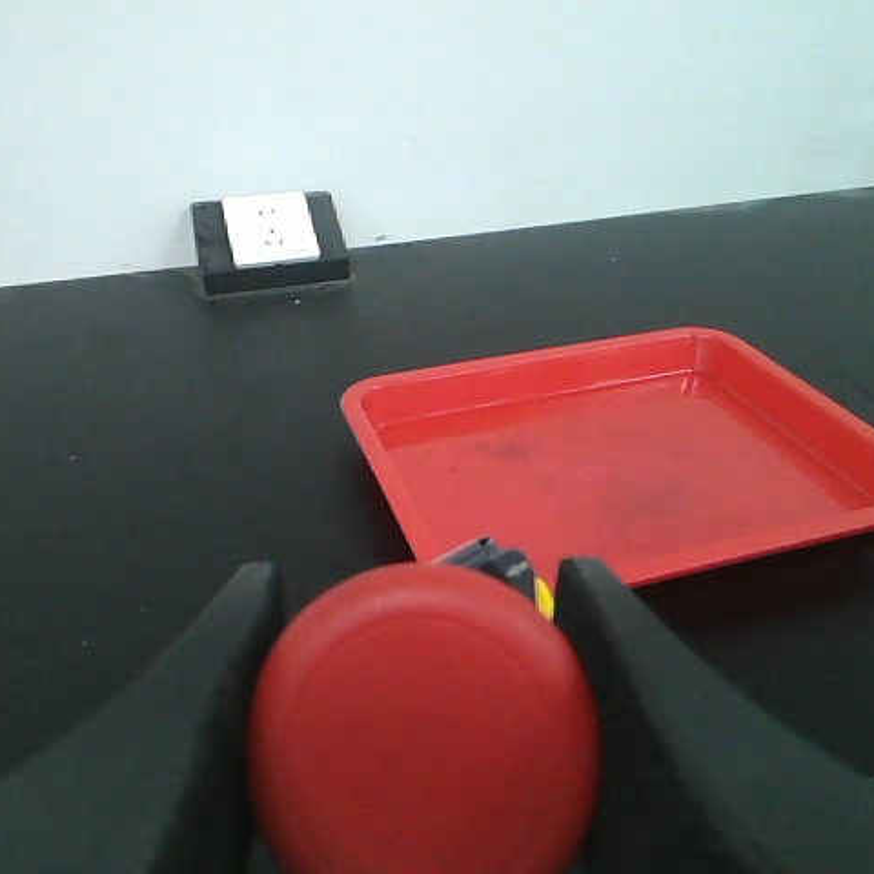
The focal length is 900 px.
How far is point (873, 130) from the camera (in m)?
1.158
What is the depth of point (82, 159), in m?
0.886
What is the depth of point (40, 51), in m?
0.830
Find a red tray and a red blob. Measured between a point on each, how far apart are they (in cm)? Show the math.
Red tray: pixel (667, 454), depth ≈ 63.5 cm
Red blob: pixel (423, 738), depth ≈ 9.1 cm
Difference across the image ≈ 16.9 cm
Depth difference = 63.5 - 9.1 = 54.4 cm
Total distance = √(difference across the image² + depth difference²) = √(16.9² + 54.4²) = 57.0 cm
